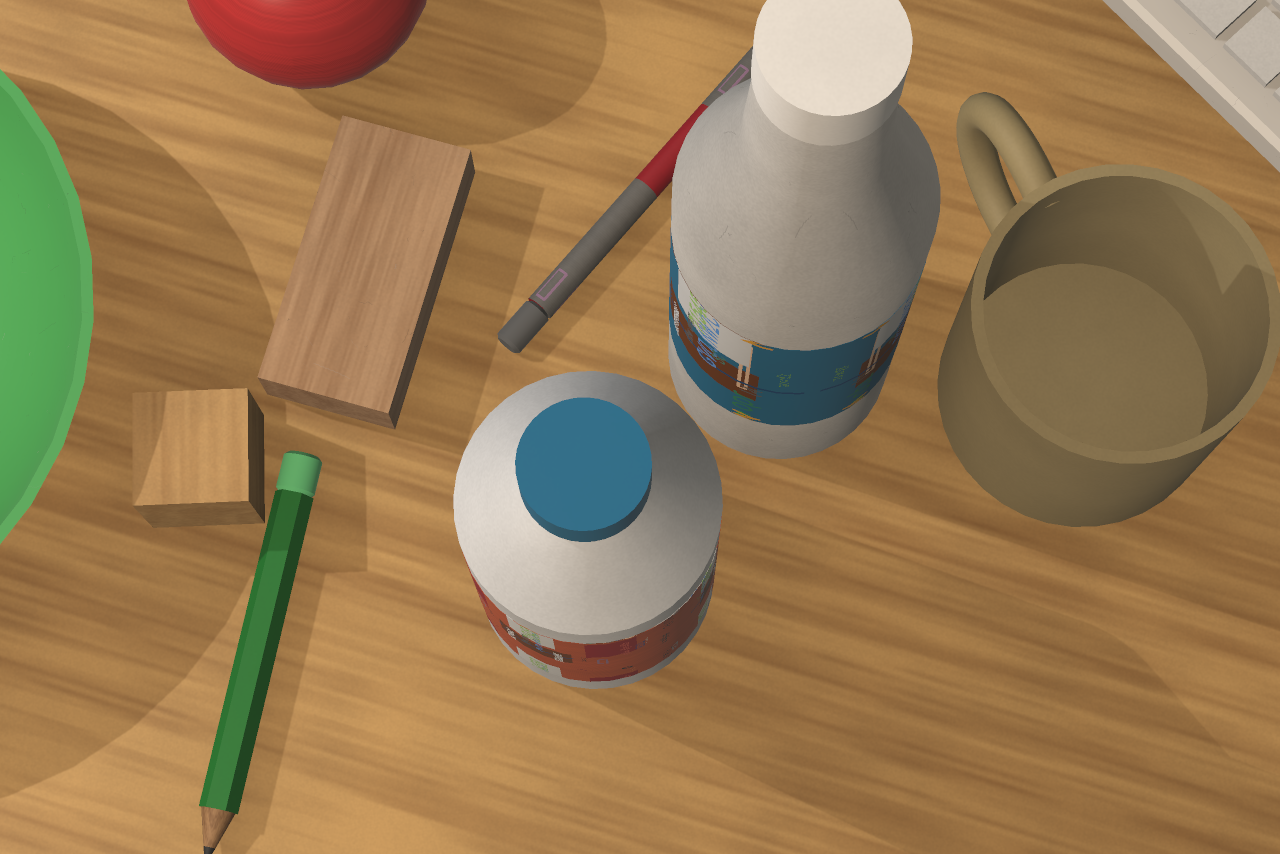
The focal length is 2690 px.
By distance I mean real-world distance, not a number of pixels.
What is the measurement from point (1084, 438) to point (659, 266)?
125 mm

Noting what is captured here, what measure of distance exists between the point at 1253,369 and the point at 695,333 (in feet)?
0.455

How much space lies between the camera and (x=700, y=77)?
75.2cm

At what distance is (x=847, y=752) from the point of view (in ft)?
2.327

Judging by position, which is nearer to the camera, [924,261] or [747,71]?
[924,261]

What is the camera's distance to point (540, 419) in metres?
0.591

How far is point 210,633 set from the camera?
0.717m

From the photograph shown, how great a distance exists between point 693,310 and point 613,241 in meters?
0.110

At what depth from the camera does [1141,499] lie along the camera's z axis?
69.5 centimetres

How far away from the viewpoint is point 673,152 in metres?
0.739

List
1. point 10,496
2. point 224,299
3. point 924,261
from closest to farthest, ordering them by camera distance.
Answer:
point 924,261, point 10,496, point 224,299

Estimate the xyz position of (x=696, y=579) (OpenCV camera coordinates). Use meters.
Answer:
(0.013, 0.035, 0.625)

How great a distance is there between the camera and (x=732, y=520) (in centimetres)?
72.4

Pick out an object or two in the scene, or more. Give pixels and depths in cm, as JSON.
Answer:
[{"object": "pencil", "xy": [258, 644], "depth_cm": 70.7}, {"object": "pen", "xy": [609, 227], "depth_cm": 73.4}]

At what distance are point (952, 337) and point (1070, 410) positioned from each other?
48 millimetres

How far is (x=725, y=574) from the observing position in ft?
2.363

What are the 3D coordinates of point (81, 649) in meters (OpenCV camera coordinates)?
(-0.149, 0.059, 0.717)

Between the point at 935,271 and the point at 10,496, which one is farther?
the point at 935,271
